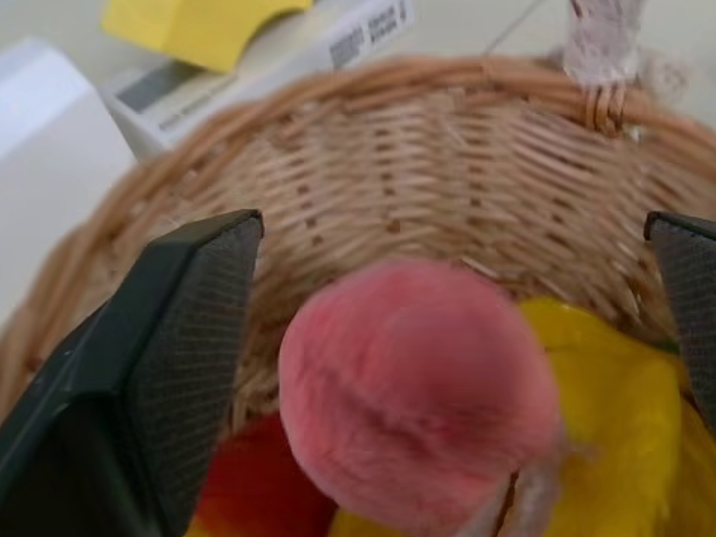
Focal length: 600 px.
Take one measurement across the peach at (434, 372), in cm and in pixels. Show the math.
Real size ≈ 6.2 cm
Opposite edges: (309, 476), (515, 307)
Apparent size = sqrt((515 - 309)^2 + (476 - 307)^2) = 266 px
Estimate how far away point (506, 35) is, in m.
0.378
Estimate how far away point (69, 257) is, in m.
0.165
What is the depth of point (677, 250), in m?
0.095
